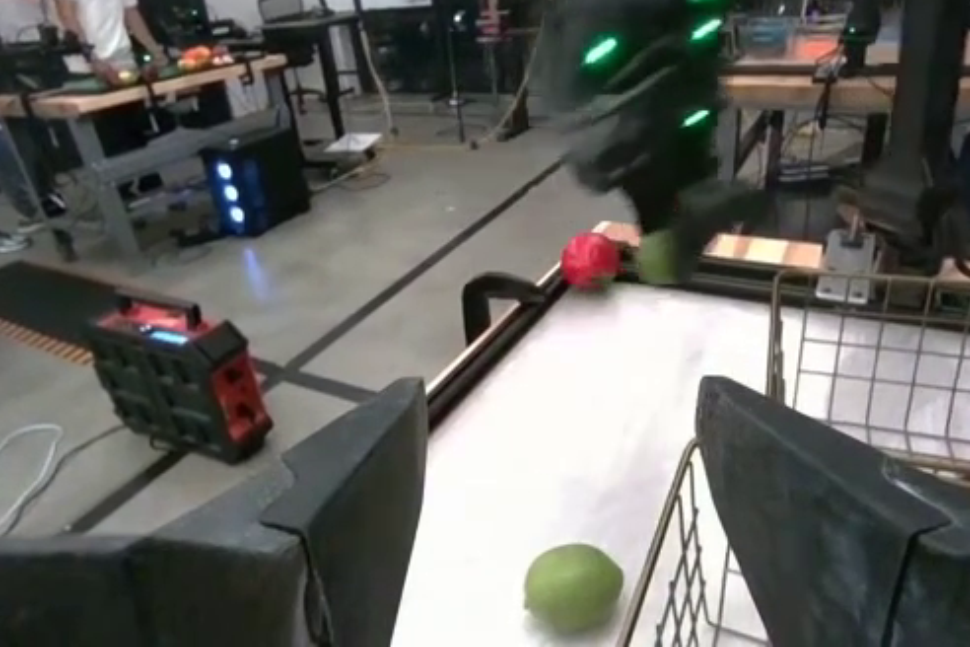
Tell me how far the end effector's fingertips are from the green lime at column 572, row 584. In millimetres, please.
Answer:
311
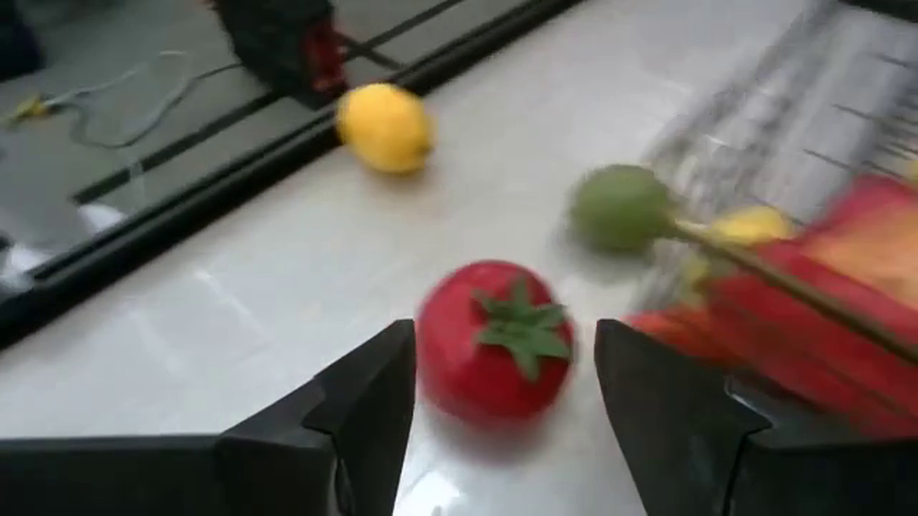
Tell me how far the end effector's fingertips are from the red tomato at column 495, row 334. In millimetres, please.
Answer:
56
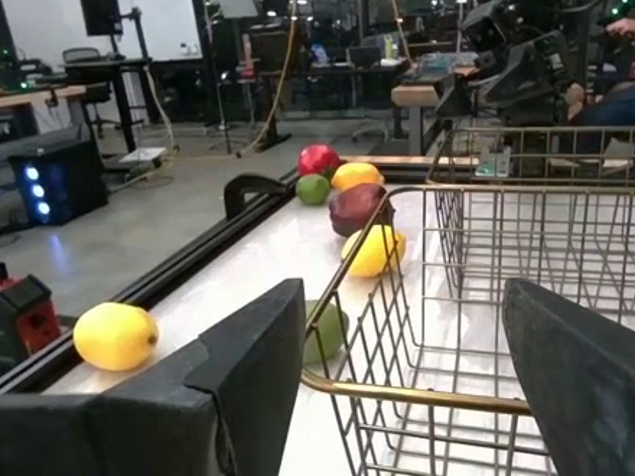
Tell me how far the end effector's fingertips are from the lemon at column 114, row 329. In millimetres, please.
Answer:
315
